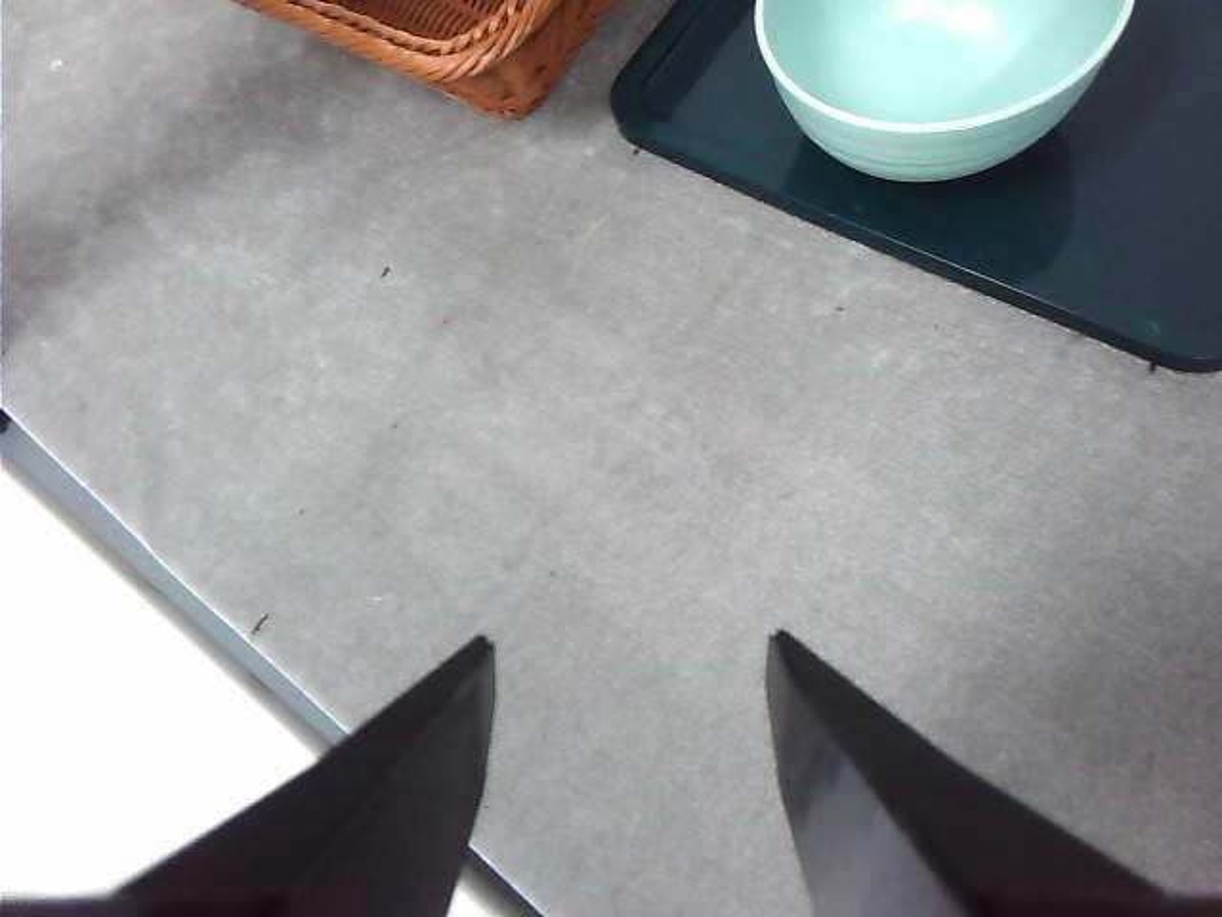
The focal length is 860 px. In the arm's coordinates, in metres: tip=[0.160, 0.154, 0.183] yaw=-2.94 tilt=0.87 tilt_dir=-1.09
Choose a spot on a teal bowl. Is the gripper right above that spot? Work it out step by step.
Teal bowl: pixel (919, 90)
Going straight down, the gripper lands at: (788, 778)
Error right in the image: about 0.071 m
Error up in the image: about 0.252 m
Image right, in the arm's axes = (cos(yaw), sin(yaw)) = (cos(-2.94), sin(-2.94)) = (-0.980, -0.200)
Image up, in the arm's axes = (-sin(yaw), cos(yaw)) = (0.200, -0.980)
Move = error right * image right + error up * image up = 0.071 * (-0.980, -0.200) + 0.252 * (0.200, -0.980) = (-0.019, -0.261) m
Target = tip + move = (0.160, 0.154) + (-0.019, -0.261) = (0.141, -0.107) m
Length of the move = sqrt((-0.019)^2 + (-0.261)^2) = 0.262 m
Lined up (within 0.02 m)? 0.262 >= 0.02, so no
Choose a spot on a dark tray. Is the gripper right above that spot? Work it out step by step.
Dark tray: pixel (1093, 230)
Going straight down, the gripper lands at: (788, 778)
Error right in the image: about 0.119 m
Error up in the image: about 0.177 m
Image right, in the arm's axes = (cos(yaw), sin(yaw)) = (cos(-2.94), sin(-2.94)) = (-0.980, -0.200)
Image up, in the arm's axes = (-sin(yaw), cos(yaw)) = (0.200, -0.980)
Move = error right * image right + error up * image up = 0.119 * (-0.980, -0.200) + 0.177 * (0.200, -0.980) = (-0.081, -0.197) m
Target = tip + move = (0.160, 0.154) + (-0.081, -0.197) = (0.079, -0.043) m
Length of the move = sqrt((-0.081)^2 + (-0.197)^2) = 0.213 m
Lined up (within 0.02 m)? 0.213 >= 0.02, so no
